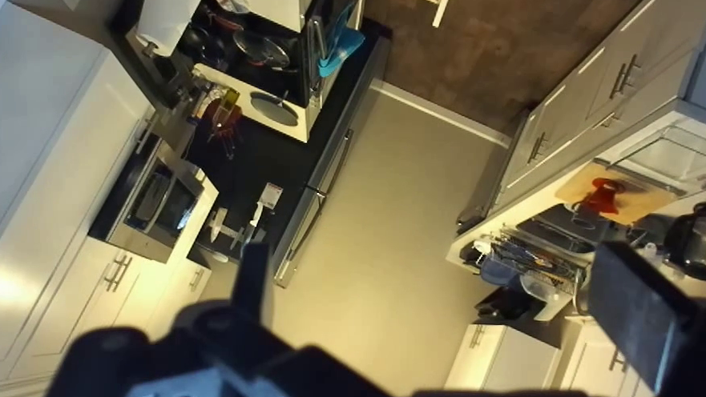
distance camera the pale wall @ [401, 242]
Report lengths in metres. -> 4.46 m
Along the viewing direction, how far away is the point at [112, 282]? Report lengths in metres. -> 2.43 m
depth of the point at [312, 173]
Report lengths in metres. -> 3.68 m
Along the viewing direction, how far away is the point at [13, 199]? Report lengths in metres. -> 1.48 m
